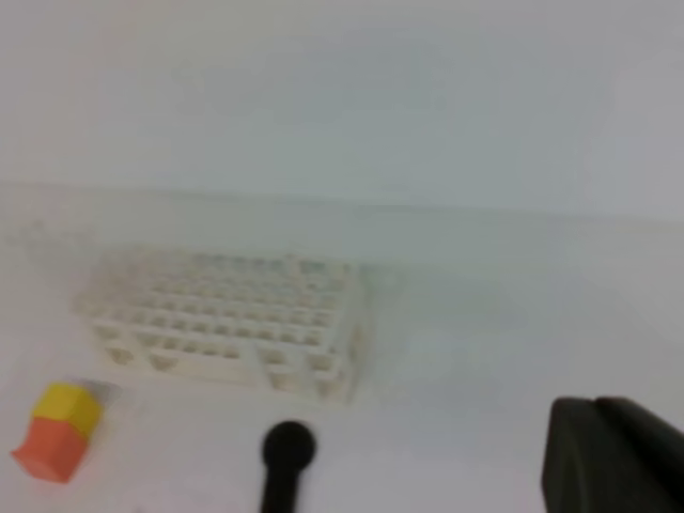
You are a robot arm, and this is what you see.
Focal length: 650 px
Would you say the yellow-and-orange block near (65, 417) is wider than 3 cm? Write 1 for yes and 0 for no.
1

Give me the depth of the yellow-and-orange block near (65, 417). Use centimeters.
From where the picture was taken, the yellow-and-orange block near (65, 417) is about 49.4 cm away.

